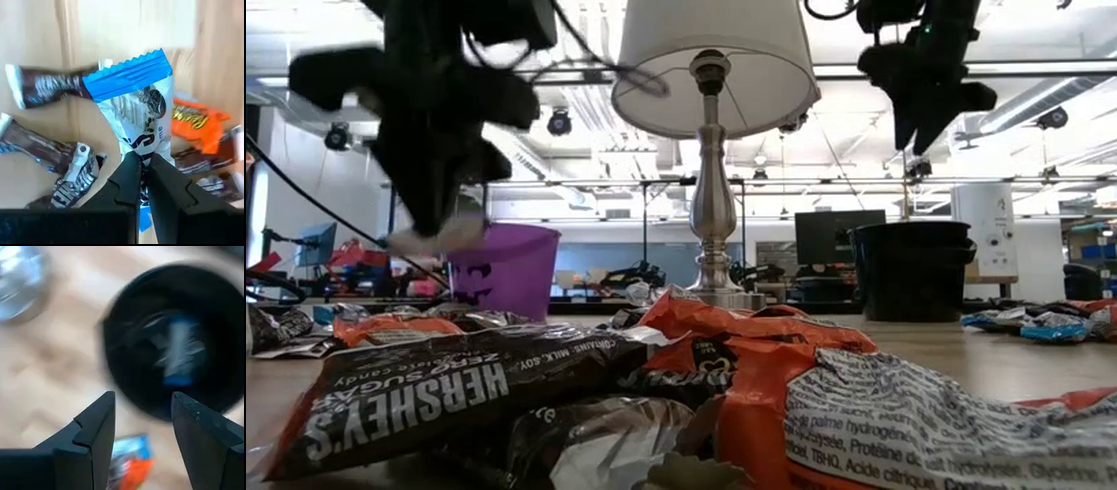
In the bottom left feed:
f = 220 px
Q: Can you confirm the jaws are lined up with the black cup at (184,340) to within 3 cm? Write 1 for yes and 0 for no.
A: 0
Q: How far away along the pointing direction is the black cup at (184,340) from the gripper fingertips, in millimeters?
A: Looks like 188 mm.
